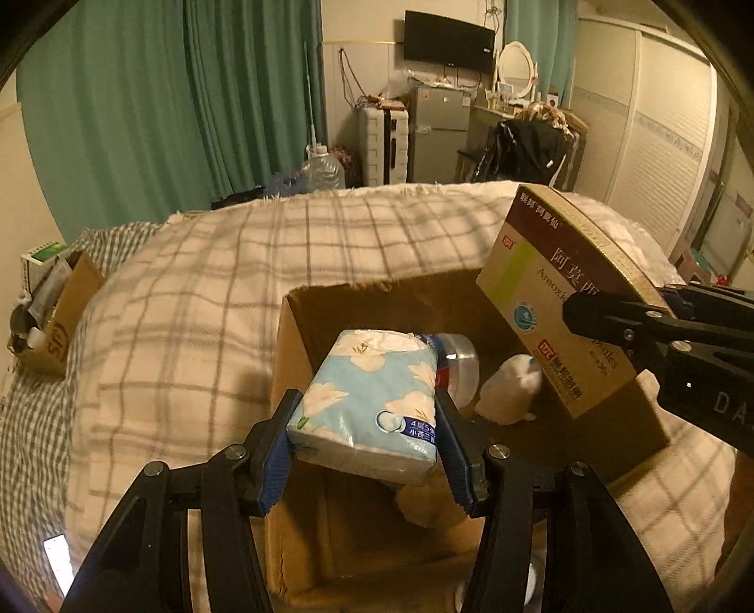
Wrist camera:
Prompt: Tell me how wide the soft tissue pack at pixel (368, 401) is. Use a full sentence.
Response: The soft tissue pack at pixel (368, 401) has a width of 4.7 cm.

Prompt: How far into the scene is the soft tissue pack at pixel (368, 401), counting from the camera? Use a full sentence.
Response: The range from the camera to the soft tissue pack at pixel (368, 401) is 9.8 cm.

